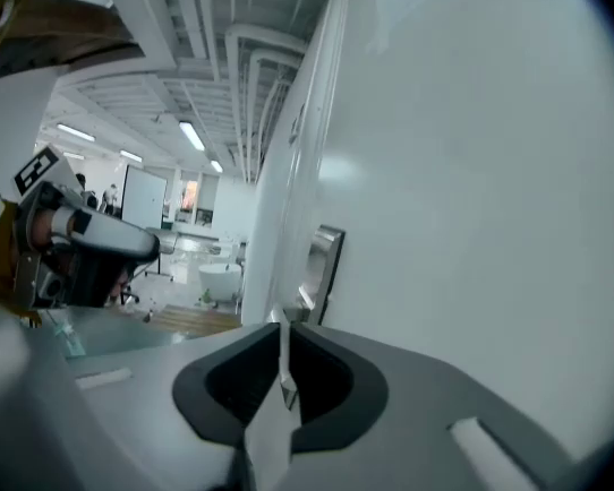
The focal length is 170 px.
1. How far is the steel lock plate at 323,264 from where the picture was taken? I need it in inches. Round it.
8 in
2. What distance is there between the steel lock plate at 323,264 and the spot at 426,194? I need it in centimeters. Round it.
14 cm
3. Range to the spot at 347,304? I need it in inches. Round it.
7 in
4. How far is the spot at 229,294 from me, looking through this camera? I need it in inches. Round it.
92 in
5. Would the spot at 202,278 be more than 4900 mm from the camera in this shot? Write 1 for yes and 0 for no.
0
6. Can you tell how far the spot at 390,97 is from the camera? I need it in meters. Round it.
0.14 m
